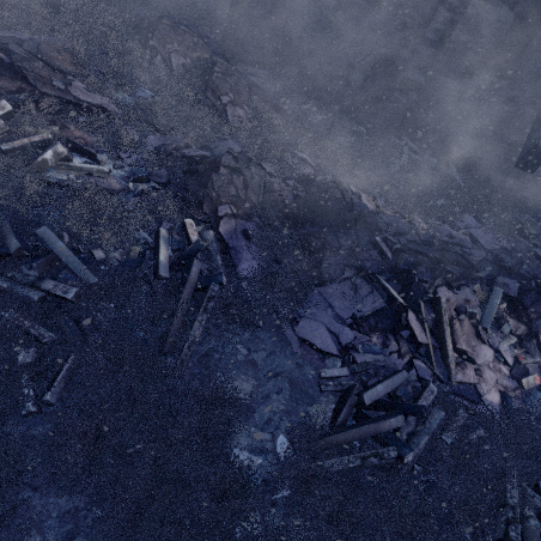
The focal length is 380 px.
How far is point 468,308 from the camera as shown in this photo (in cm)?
793

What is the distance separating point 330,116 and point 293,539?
37.6 feet

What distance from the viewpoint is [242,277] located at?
22.6 ft

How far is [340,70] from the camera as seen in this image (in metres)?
12.8

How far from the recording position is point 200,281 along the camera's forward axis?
6.37 m

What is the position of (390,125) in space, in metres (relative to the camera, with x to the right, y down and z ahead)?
(3.63, -4.30, 12.03)

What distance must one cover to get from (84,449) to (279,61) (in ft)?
41.7

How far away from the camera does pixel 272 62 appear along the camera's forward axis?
13247mm

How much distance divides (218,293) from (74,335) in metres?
2.18

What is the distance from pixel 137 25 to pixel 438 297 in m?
11.1

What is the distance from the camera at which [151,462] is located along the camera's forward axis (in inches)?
172

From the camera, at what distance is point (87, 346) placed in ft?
17.6

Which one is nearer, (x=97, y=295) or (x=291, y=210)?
(x=97, y=295)

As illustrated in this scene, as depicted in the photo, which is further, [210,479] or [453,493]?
[453,493]

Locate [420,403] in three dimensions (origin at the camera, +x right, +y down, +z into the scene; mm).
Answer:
(2468, 2212, 6072)

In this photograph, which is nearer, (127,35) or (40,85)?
(40,85)

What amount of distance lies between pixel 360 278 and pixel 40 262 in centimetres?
553

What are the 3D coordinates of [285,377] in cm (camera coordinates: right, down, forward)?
(24, 175, 604)

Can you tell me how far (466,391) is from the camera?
6.90 meters

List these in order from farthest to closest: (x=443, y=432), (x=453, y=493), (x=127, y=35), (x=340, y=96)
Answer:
(x=340, y=96)
(x=127, y=35)
(x=443, y=432)
(x=453, y=493)

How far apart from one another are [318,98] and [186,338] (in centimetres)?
1076

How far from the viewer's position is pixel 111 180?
770 cm

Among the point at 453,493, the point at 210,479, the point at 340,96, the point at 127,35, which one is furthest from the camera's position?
the point at 340,96
